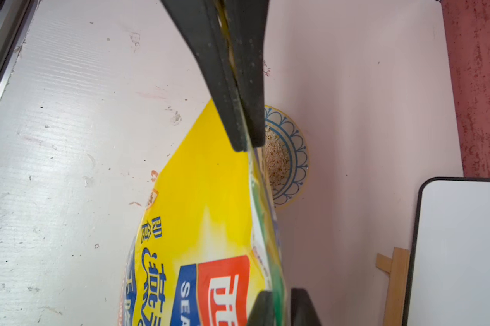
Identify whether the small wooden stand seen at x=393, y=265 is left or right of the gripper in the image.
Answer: right
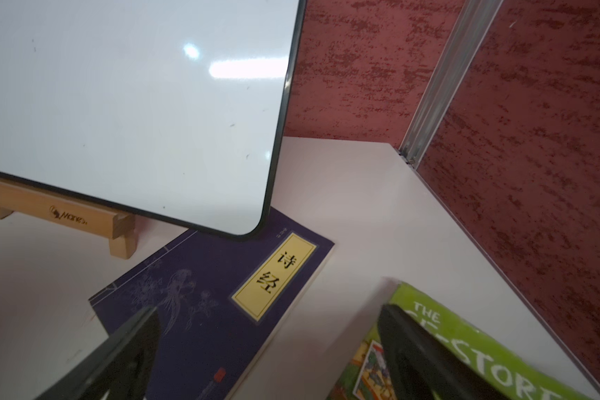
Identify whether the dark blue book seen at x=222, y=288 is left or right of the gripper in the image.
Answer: left
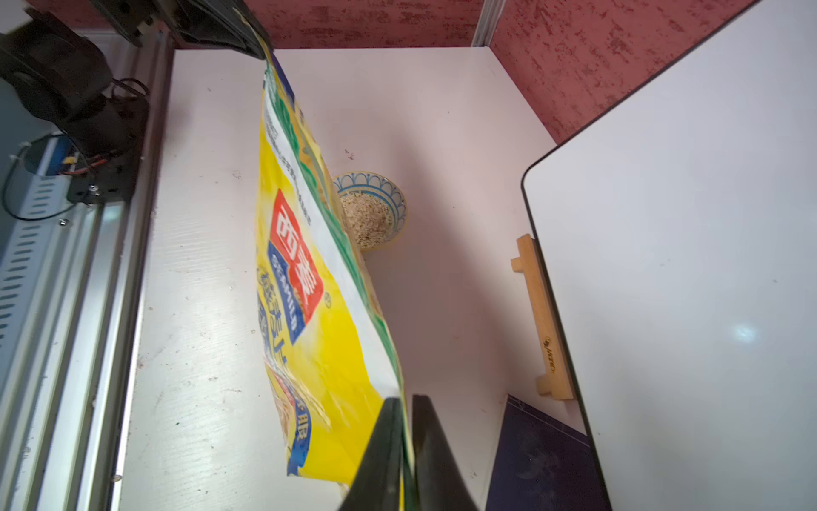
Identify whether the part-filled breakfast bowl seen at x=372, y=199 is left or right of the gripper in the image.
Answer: left
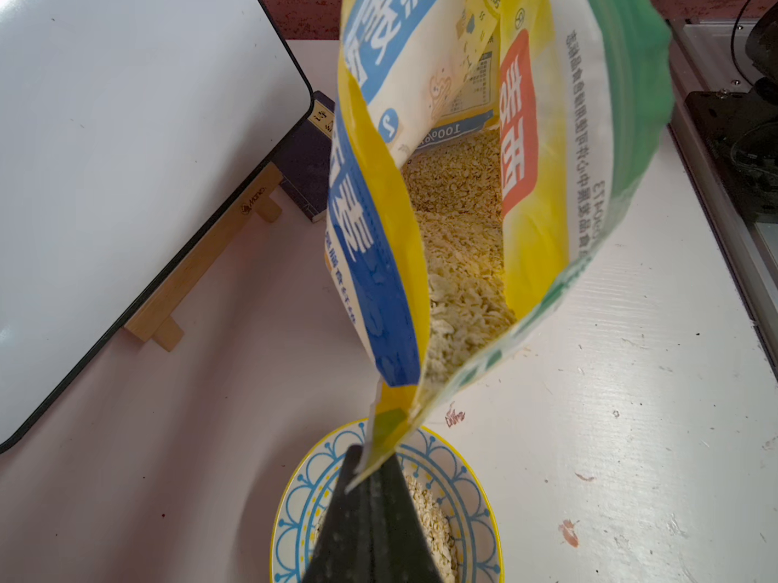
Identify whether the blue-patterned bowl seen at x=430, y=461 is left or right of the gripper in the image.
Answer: right
